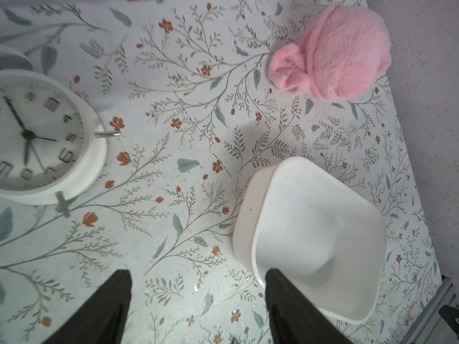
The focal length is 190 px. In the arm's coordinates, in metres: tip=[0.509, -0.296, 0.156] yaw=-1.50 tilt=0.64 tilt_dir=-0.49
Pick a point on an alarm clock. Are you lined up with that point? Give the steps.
Alarm clock: pixel (20, 144)
Spot straight below the gripper: (157, 223)
Gap right in the picture ≈ -0.117 m
Gap up in the picture ≈ 0.076 m
Picture right, in the arm's axes = (cos(yaw), sin(yaw)) = (cos(-1.50), sin(-1.50)) = (0.071, -0.997)
Picture up, in the arm's axes = (-sin(yaw), cos(yaw)) = (0.997, 0.071)
Move = gap right × picture right + gap up × picture up = -0.117 × (0.071, -0.997) + 0.076 × (0.997, 0.071) = (0.067, 0.122) m
New position = tip + move = (0.509, -0.296) + (0.067, 0.122) = (0.576, -0.174) m
Distance to move = √(0.067² + 0.122²) = 0.139 m
Lined up (within 0.02 m)? 0.139 ≥ 0.02, so no
